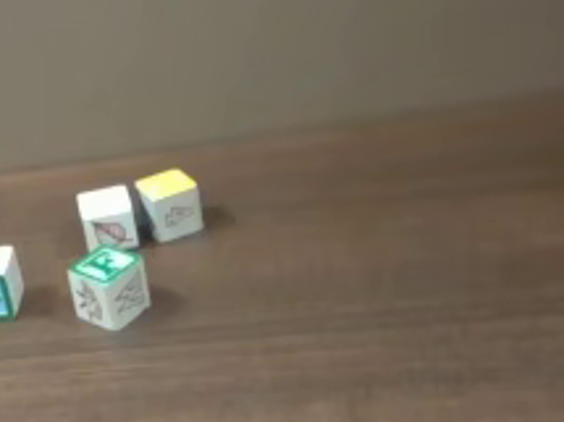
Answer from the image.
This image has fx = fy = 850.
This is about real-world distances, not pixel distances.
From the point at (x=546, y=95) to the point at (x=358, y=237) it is 223 mm.
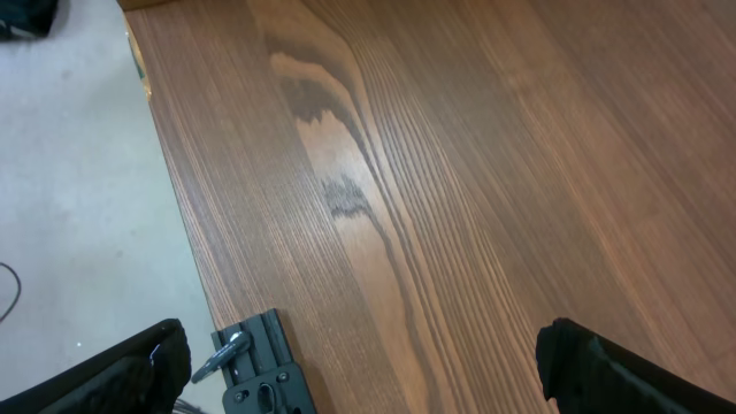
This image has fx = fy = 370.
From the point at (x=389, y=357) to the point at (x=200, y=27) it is 446 mm.
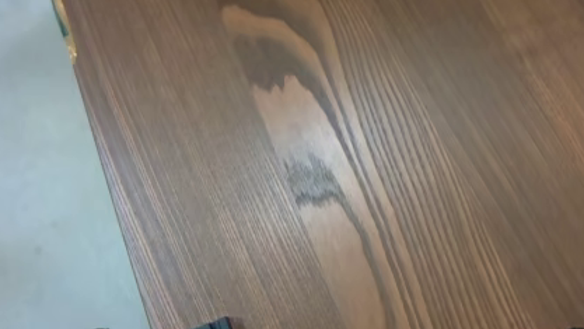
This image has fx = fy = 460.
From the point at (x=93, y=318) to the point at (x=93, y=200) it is 104 mm.
